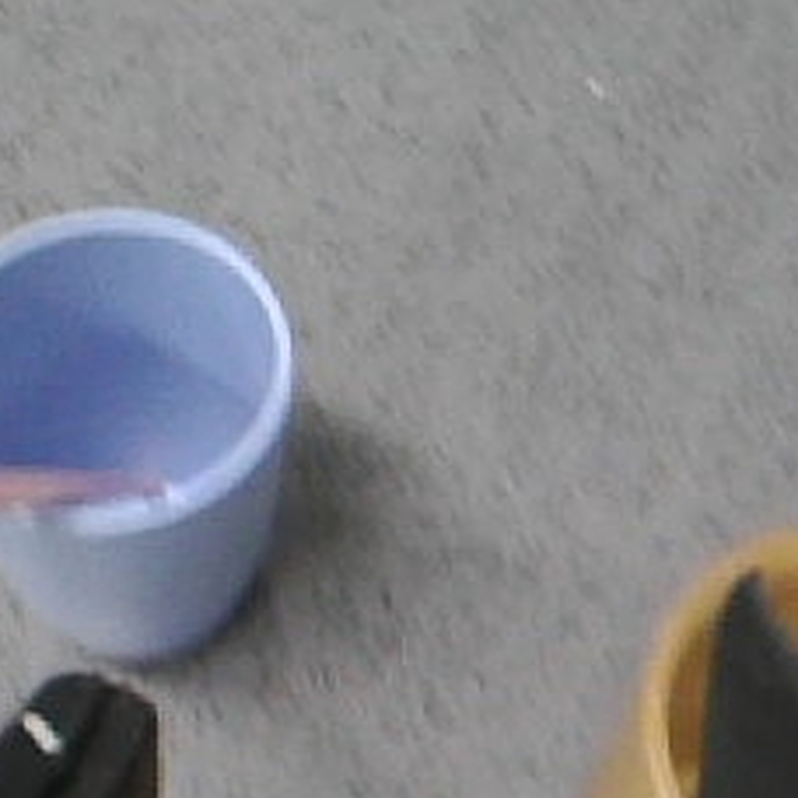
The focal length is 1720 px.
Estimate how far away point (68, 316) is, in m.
0.396
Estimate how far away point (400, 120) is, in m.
0.542
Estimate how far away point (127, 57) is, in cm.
55.0
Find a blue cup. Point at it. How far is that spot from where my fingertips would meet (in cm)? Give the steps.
Where the fingertips would meet: at (429, 789), depth ≈ 11.7 cm
Blue cup: at (103, 337), depth ≈ 40.7 cm
Forward = object depth − fingertip depth = 40.7 − 11.7 = 29.0 cm
Right of the fingertips ≈ -7.0 cm
Down from the fingertips ≈ -2.7 cm
Straight-line distance = √(forward² + right² + down²) = √(29.0² + (-7.0)² + (-2.7)²) = 30.0 cm
